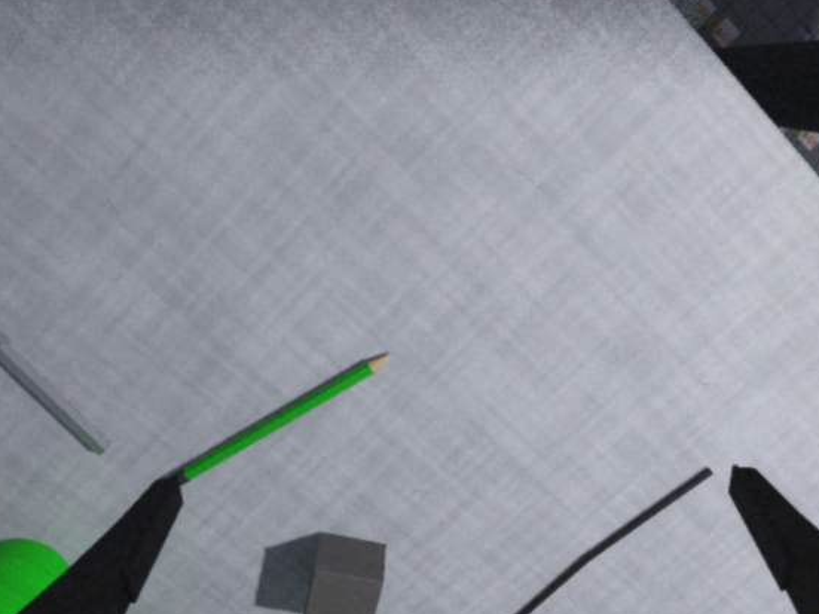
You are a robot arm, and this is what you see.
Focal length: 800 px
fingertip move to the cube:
5.0 centimetres left, then 18.7 centimetres down, then 17.7 centimetres forward.
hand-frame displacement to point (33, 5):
17.2 centimetres left, then 6.9 centimetres up, then 23.9 centimetres forward.
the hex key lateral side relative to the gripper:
Left.
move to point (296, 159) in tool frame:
6.8 centimetres left, then 0.6 centimetres up, then 23.5 centimetres forward.
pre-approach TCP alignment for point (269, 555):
9.4 centimetres left, then 19.5 centimetres down.
